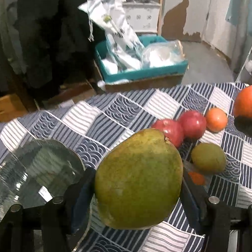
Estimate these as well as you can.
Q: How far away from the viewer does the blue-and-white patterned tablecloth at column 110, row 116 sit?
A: 14.3 inches
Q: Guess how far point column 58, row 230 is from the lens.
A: 2.1 inches
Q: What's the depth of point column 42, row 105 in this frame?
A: 32.3 inches
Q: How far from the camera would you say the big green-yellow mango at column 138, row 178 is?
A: 3.2 inches
